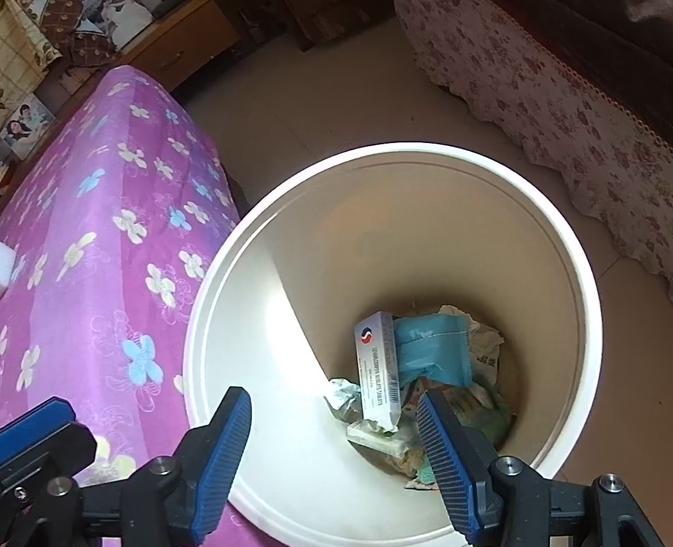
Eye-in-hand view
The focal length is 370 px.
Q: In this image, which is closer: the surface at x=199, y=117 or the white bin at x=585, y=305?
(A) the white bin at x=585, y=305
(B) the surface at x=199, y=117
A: (A)
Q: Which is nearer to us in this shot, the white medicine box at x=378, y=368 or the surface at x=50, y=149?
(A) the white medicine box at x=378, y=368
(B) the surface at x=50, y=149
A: (A)
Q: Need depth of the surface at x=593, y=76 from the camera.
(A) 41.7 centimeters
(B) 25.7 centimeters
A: (B)
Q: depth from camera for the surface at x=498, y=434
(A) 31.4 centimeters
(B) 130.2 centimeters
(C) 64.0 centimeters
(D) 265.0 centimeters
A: (A)
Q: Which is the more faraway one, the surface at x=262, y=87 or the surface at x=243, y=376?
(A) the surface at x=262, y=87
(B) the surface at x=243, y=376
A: (A)
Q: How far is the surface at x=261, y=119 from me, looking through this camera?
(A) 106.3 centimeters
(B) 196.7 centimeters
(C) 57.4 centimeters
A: (A)
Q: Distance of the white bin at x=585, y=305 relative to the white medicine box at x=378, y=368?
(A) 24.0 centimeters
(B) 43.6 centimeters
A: (A)
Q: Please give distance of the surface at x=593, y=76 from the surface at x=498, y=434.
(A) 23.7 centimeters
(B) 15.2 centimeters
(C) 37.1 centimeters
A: (C)
